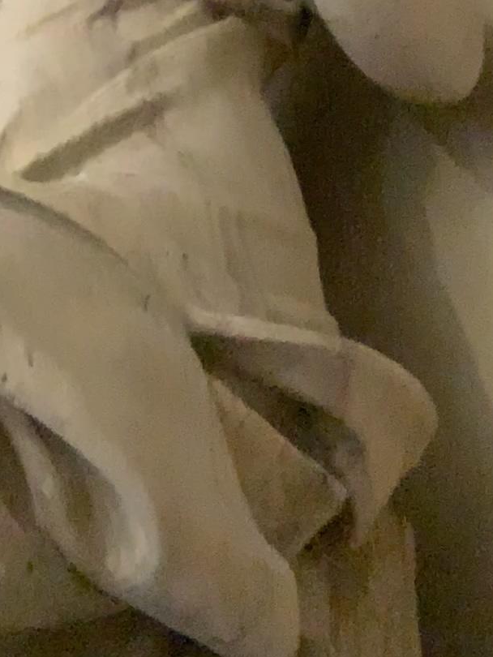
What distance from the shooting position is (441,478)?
2059mm

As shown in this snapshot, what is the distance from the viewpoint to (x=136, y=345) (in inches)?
52.6

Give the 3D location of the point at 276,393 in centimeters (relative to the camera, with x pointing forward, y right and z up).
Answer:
(146, 3, -7)

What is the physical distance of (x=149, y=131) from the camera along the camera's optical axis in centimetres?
176

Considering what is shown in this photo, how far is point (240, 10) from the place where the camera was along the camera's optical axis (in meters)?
2.06

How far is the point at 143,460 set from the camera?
119 cm

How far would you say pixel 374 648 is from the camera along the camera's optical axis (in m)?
1.65

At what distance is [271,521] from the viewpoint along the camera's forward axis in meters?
1.43

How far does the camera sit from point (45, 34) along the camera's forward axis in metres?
1.92

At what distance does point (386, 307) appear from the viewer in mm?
2242
